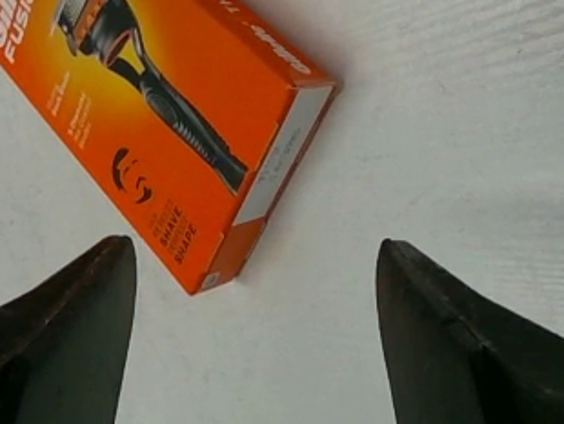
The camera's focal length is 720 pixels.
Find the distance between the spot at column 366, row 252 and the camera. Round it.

roughly 24 centimetres

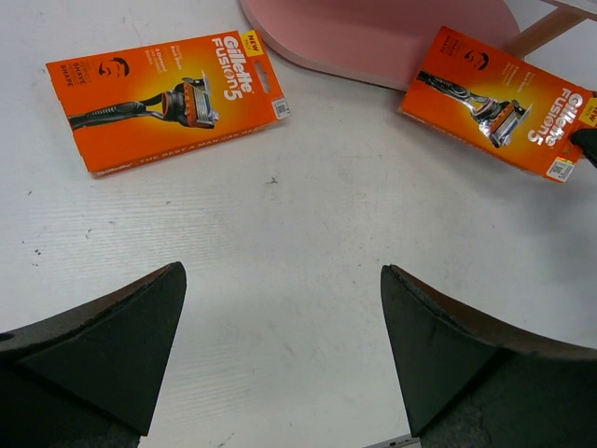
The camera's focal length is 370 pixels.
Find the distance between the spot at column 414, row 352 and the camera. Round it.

roughly 11 centimetres

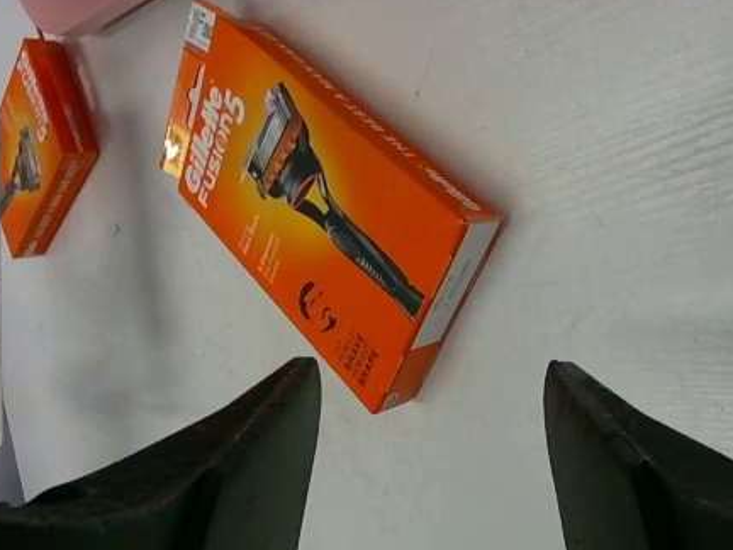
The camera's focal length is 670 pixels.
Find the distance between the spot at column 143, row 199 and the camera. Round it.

roughly 46 centimetres

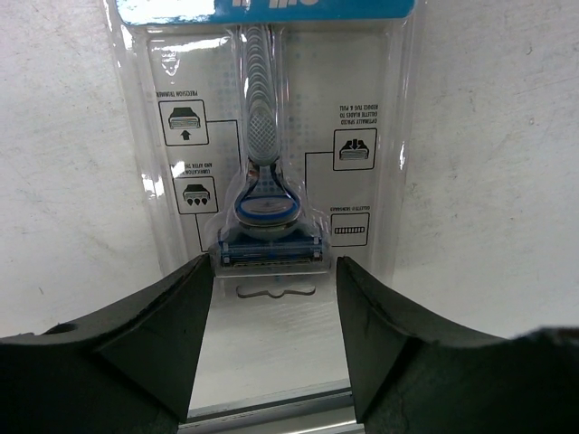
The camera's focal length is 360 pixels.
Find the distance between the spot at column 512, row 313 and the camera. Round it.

roughly 18 centimetres

